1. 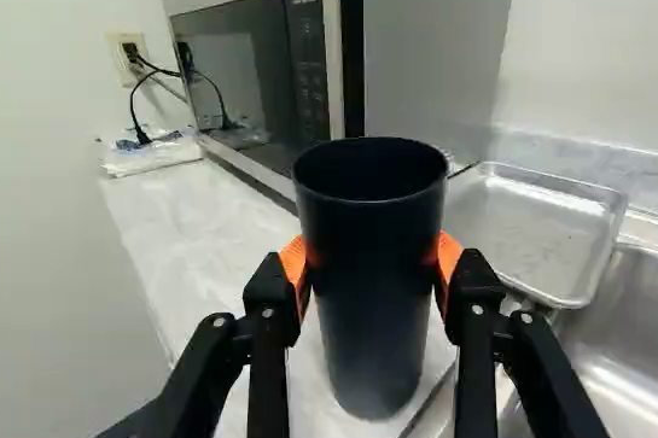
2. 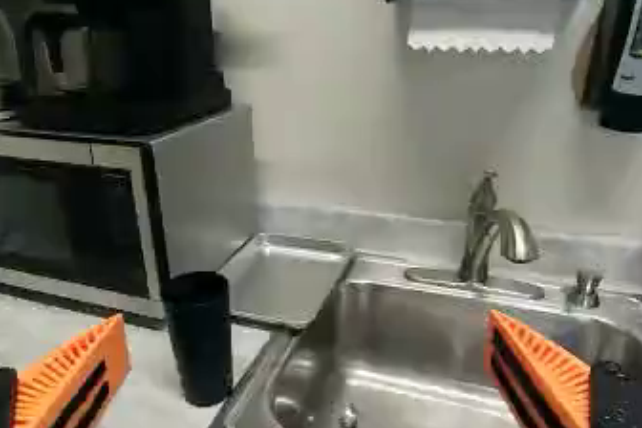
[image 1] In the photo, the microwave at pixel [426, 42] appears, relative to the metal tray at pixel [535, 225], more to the left.
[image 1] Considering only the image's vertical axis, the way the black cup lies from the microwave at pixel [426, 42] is down.
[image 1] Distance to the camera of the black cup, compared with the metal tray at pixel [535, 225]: closer.
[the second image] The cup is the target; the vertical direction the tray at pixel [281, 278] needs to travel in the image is down.
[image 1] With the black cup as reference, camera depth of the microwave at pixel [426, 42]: farther.
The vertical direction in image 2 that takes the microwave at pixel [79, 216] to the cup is down.
